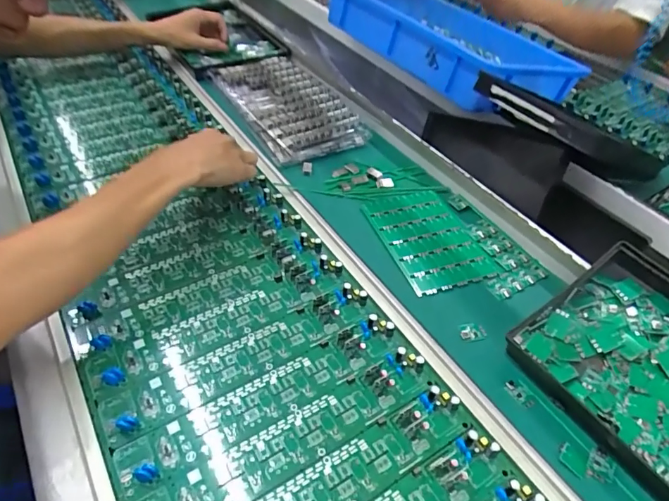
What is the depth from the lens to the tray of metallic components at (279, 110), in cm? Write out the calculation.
Opposite edges: (208, 71), (369, 137)
Physical size across the view ≈ 29.7 cm
Apparent size = √((369 - 208)² + (137 - 71)²) = 174 px
Focal length ≈ 450 px
Depth = focal length × physical size / apparent size = 450 × 29.7 / 174 = 76.8 cm
